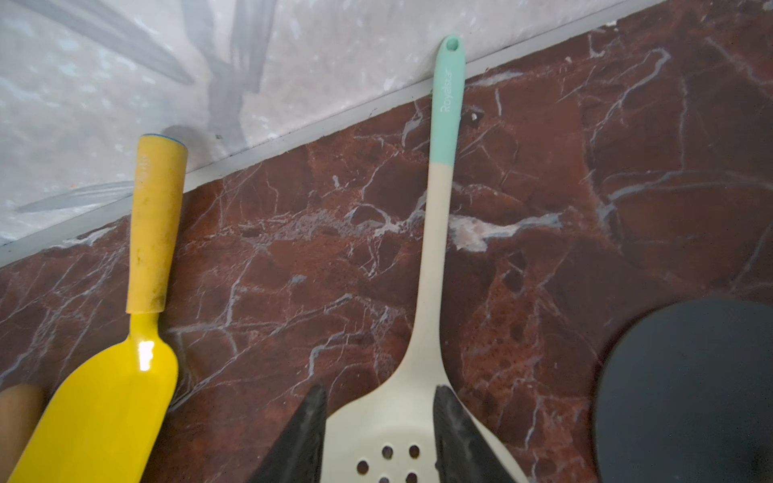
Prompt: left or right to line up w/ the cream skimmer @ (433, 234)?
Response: Right, that's it.

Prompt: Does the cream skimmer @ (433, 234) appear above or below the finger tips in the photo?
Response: In the photo, the cream skimmer @ (433, 234) is above the finger tips.

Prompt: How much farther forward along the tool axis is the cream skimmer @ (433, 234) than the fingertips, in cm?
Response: Close to 7 centimetres.

